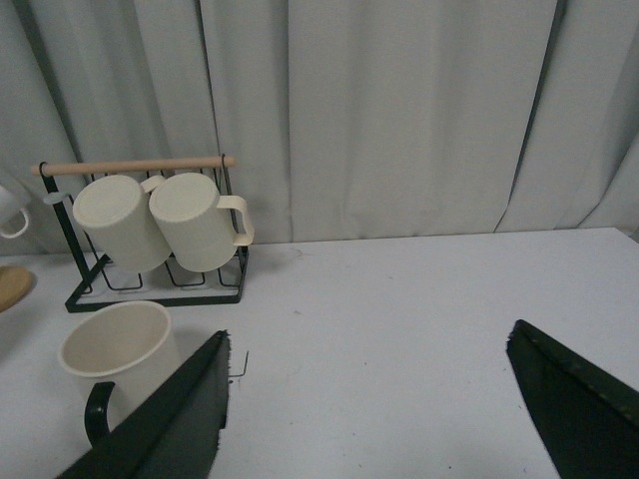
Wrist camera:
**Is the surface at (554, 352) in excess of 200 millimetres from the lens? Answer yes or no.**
No

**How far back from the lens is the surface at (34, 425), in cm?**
37.1 centimetres

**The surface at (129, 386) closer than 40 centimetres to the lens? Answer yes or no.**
Yes

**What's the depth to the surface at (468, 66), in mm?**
485 millimetres

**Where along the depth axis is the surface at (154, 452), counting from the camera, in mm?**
65 millimetres

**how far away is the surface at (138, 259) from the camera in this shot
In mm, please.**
465 millimetres

